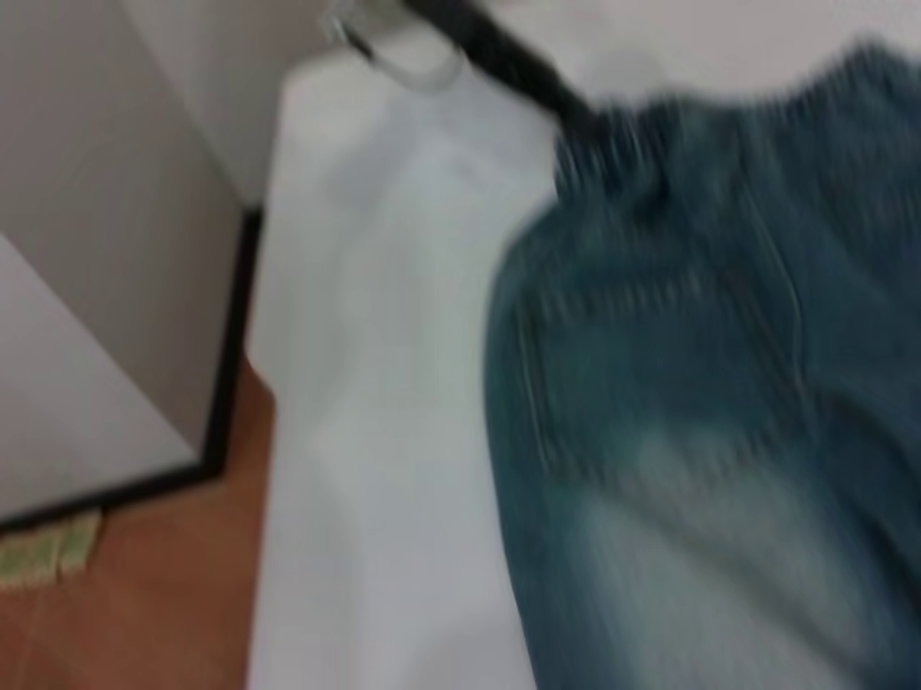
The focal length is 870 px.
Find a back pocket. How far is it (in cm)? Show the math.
Pixel: (656, 388)
Edge pixels: (532, 408), (776, 367)
Size in pixels = √((776 − 532)² + (408 − 367)²) = 247 px
True size ≈ 11.3 cm
Depth = focal length × true size / size in pixels = 870 × 11.3 / 247 = 39.8 cm
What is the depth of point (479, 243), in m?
0.54
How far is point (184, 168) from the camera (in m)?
1.58
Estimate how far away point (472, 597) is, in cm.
36.9
